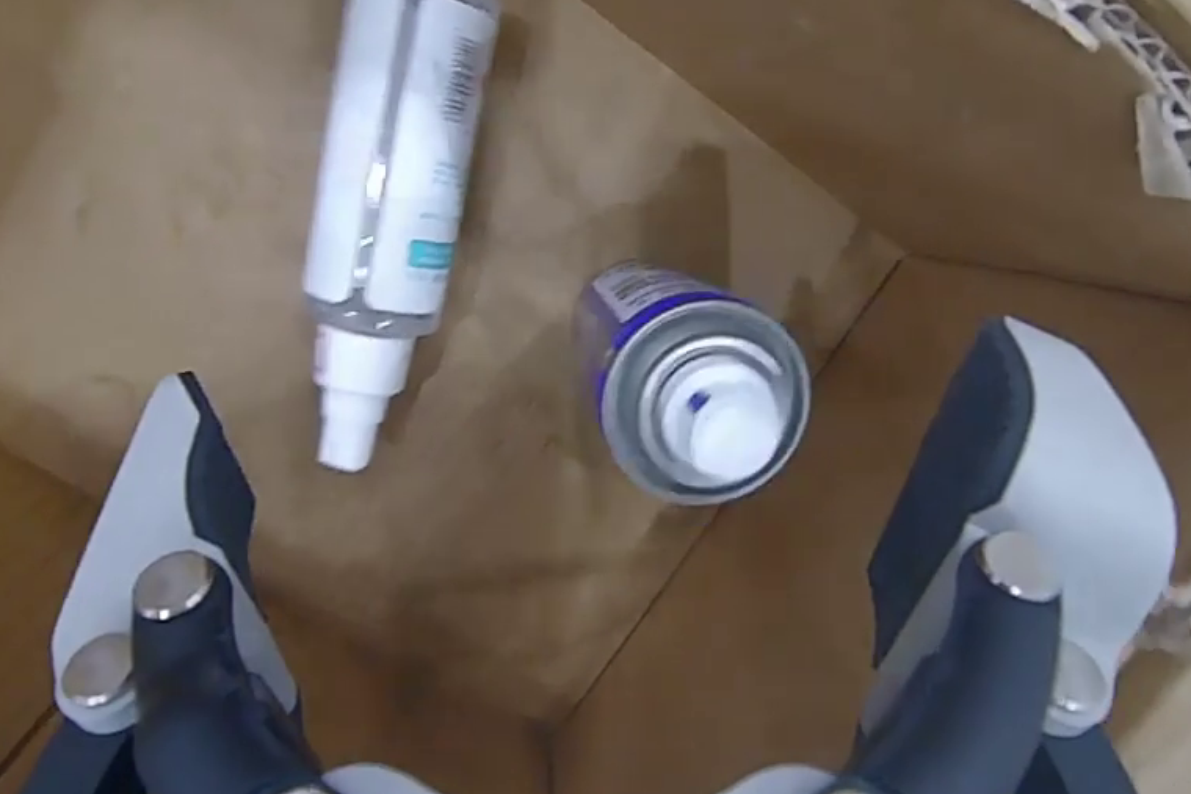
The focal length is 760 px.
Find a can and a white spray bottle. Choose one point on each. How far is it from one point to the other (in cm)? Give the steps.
Can: at (691, 395), depth: about 16.2 cm
White spray bottle: at (394, 160), depth: about 20.6 cm
Offset across the image: about 9.6 cm
Depth offset = 20.6 - 16.2 = 4.4 cm
Total distance = sqrt(offset across the image^2 + depth offset^2) = sqrt(9.6^2 + 4.4^2) = 10.6 cm
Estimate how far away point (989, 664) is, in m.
0.070
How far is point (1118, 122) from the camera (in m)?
0.113
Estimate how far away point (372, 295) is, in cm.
21.1
